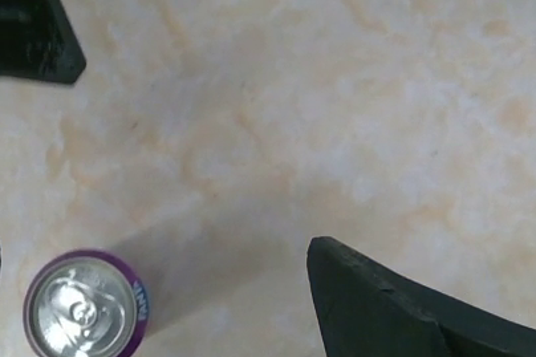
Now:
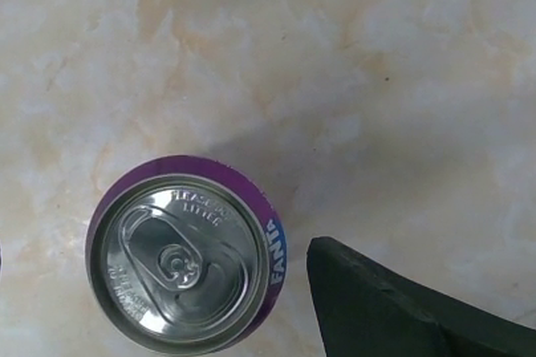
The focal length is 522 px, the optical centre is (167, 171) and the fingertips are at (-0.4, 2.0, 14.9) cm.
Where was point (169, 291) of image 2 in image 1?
[77, 329]
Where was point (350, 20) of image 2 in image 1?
[187, 160]
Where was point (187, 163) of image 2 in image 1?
[85, 253]
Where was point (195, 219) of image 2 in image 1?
[91, 283]
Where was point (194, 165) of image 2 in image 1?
[90, 253]
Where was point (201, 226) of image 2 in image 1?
[94, 287]
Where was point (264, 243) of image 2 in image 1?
[132, 295]
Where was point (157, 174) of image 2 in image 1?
[66, 259]
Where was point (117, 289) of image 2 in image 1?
[45, 334]
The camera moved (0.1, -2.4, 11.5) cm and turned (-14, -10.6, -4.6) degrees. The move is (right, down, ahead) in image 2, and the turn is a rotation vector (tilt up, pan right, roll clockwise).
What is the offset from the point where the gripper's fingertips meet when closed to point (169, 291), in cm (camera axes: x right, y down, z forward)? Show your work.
In image 1: (77, 329)
Lens distortion: small
With the camera's turn undone = (77, 329) rotated by (14, 10.6, 4.6) degrees = (170, 192)
Disparity in y = 192 - 291 = -99 px
Pixels from centre = 192 - 171 = 21 px
Depth = (focal length * move down - pixels from centre * move ahead) / disparity = (522 * (-2.4) - 21 * 11.5) / (-99) = (-1252.8 - 241.5) / (-99) = -1494.3 / (-99) = 15.1 cm
Right of the camera = (x - centre x) * depth / focal length = (169 - 167) * 15.1 / 522 = 0.1 cm
Down from the camera = (y - centre y) * depth / focal length = (291 - 171) * 15.1 / 522 = 3.5 cm
Offset = (right, down, depth) - fingertips = (0.1, 3.5, 15.1) - (-0.4, 2.0, 14.9) = (0.5, 1.5, 0.2) cm
Between the fingers? maybe
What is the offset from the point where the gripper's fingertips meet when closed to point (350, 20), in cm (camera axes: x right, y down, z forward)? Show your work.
In image 1: (187, 160)
Lens distortion: small
With the camera's turn undone = (187, 160) rotated by (14, 10.6, 4.6) degrees = (295, 33)
Disparity in x = 295 - 350 = -55 px
Pixels from centre = 295 - 167 = 128 px
Depth = (focal length * move right - pixels from centre * move ahead) / disparity = (522 * 0.1 - 128 * 11.5) / (-55) = (52.2 - 1472) / (-55) = -1419.8 / (-55) = 25.8 cm
Right of the camera ~ 9.2 cm
Down from the camera ~ -7.5 cm
Offset = (right, down, depth) - fingertips = (9.2, -7.5, 25.8) - (-0.4, 2.0, 14.9) = (9.6, -9.5, 10.9) cm
Between the fingers? no
